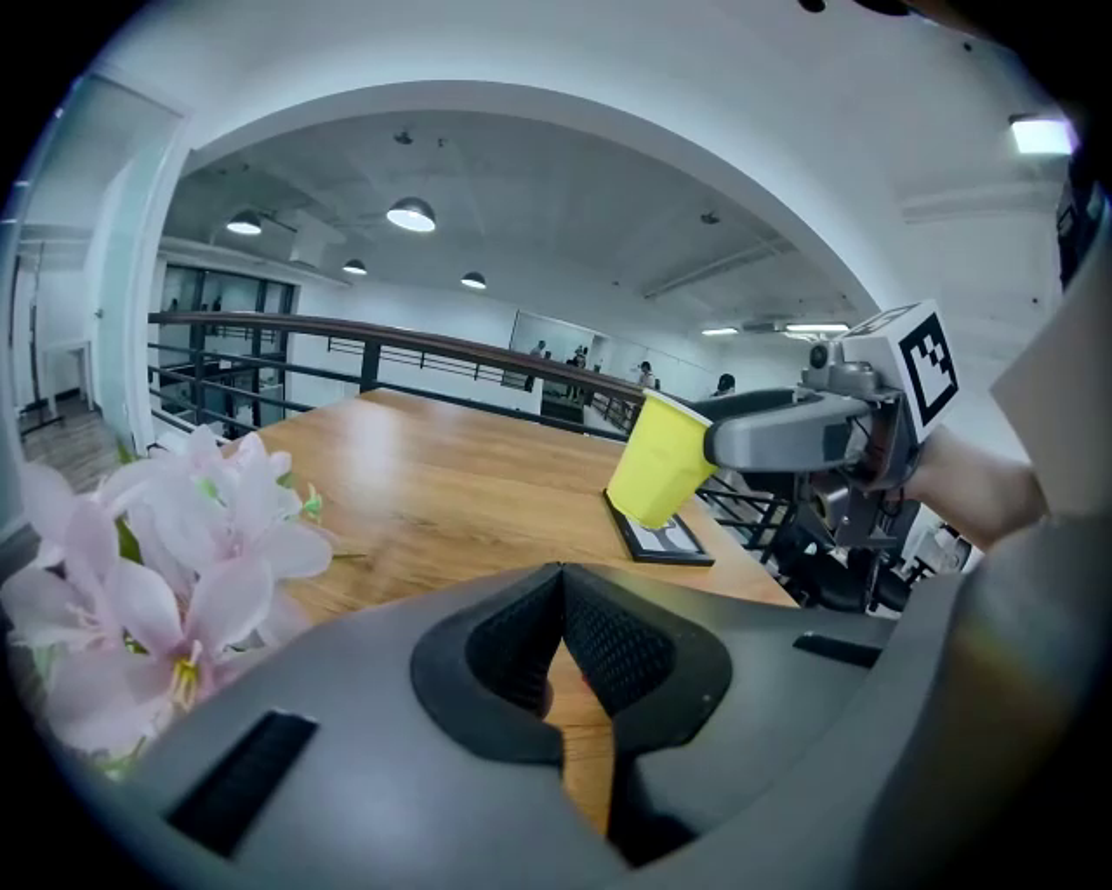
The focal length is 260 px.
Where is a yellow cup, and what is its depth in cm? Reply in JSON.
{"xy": [661, 458], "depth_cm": 14.7}
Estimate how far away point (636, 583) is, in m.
0.090
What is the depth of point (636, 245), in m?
3.647
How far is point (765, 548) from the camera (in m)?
1.567
